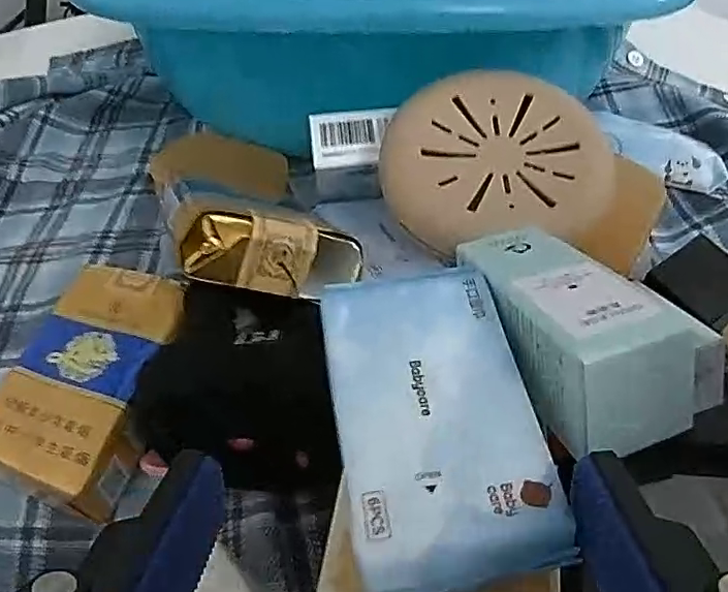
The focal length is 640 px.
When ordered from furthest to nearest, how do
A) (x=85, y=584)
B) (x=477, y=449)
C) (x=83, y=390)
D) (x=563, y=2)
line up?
(x=563, y=2)
(x=83, y=390)
(x=477, y=449)
(x=85, y=584)

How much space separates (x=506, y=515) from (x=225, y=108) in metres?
0.235

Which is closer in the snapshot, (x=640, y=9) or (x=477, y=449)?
(x=477, y=449)

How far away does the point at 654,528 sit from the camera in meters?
0.081

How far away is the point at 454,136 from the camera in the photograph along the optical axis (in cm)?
21.3

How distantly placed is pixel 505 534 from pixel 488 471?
13 millimetres

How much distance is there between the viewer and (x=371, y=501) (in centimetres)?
11.4

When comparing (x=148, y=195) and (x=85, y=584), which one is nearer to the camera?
(x=85, y=584)

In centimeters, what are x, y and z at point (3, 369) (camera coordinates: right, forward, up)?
(-14.1, 21.8, -2.8)

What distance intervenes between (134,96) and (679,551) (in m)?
0.375

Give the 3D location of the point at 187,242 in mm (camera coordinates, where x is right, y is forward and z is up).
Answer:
(-51, 176, 15)

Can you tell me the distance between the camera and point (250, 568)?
6.27 inches

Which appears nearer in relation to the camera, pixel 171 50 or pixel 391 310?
pixel 391 310

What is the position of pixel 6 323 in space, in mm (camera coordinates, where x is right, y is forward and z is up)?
(-150, 235, -12)

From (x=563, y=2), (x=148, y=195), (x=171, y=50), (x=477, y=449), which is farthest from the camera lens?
(x=148, y=195)

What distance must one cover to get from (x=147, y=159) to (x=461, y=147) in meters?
0.186

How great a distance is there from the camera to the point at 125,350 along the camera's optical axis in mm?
193

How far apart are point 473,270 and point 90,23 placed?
0.501 metres

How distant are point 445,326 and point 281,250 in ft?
0.193

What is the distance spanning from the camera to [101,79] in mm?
368

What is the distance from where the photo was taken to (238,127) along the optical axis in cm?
29.2

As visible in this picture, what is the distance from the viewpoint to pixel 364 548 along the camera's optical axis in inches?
4.24

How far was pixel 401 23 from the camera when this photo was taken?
20.2cm
